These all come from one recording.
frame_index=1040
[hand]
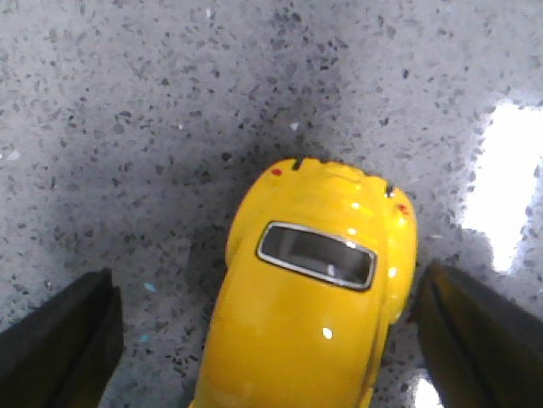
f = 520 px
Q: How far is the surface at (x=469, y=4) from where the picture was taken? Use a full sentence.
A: Judging by eye, the surface at (x=469, y=4) is 5 inches from the camera.
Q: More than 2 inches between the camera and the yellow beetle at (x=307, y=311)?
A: yes
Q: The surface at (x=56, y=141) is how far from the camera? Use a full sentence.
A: The surface at (x=56, y=141) has a depth from the camera of 6 inches.
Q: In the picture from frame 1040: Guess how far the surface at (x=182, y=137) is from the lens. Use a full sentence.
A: Looking through the camera, the surface at (x=182, y=137) is about 6 inches away.
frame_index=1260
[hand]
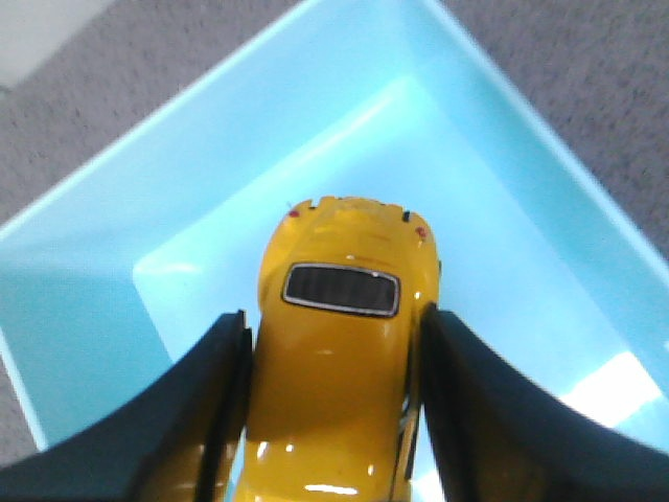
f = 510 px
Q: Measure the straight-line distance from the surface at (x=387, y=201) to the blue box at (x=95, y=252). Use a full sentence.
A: The surface at (x=387, y=201) and the blue box at (x=95, y=252) are 6 inches apart.
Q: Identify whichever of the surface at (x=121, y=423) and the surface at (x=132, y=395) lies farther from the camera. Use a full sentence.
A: Looking at the surface at (x=121, y=423) and the surface at (x=132, y=395), the one further back is the surface at (x=132, y=395).
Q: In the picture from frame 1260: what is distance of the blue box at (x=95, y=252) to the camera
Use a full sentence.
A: The blue box at (x=95, y=252) is at a depth of 11 inches.
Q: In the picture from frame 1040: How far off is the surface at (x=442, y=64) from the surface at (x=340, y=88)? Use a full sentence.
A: The Euclidean distance from the surface at (x=340, y=88) to the surface at (x=442, y=64) measures 1 inch.
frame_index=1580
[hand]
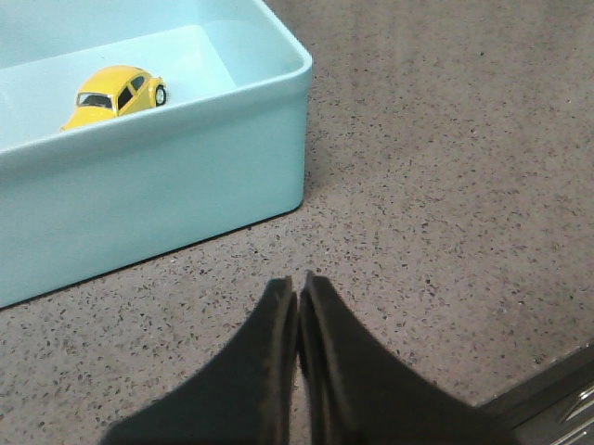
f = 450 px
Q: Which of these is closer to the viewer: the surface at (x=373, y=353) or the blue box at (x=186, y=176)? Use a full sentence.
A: Measured from the camera, the closer of the surface at (x=373, y=353) and the blue box at (x=186, y=176) is the surface at (x=373, y=353).
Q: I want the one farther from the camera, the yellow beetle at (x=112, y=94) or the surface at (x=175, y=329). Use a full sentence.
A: Ranking the yellow beetle at (x=112, y=94) and the surface at (x=175, y=329) by depth, the farther comes out as the yellow beetle at (x=112, y=94).
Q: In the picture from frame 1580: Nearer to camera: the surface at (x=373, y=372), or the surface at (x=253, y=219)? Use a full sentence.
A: Comparing the surface at (x=373, y=372) with the surface at (x=253, y=219), the nearer to the camera is the surface at (x=373, y=372).
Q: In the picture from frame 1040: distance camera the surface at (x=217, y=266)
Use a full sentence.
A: The depth of the surface at (x=217, y=266) is 6 inches.
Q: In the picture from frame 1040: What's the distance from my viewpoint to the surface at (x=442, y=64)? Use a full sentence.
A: In camera coordinates, the surface at (x=442, y=64) has a depth of 5 inches.
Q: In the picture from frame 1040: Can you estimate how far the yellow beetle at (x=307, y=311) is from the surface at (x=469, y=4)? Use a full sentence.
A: A straight line from the surface at (x=469, y=4) to the yellow beetle at (x=307, y=311) would be 4 inches long.
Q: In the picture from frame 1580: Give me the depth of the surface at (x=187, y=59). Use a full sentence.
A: Seen from the camera, the surface at (x=187, y=59) lies at a depth of 17 inches.
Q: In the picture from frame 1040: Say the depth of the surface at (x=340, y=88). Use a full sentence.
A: Measured from the camera, the surface at (x=340, y=88) is 6 inches away.
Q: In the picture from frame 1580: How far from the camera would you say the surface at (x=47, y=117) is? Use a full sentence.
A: The surface at (x=47, y=117) lies at roughly 15 inches from the camera.
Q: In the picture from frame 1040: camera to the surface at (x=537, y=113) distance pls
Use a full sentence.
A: The surface at (x=537, y=113) is at a depth of 5 inches.
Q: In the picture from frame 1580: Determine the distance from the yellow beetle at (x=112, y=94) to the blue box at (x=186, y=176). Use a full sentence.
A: A straight line from the yellow beetle at (x=112, y=94) to the blue box at (x=186, y=176) would be 6 inches long.
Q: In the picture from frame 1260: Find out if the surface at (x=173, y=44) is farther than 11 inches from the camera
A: yes
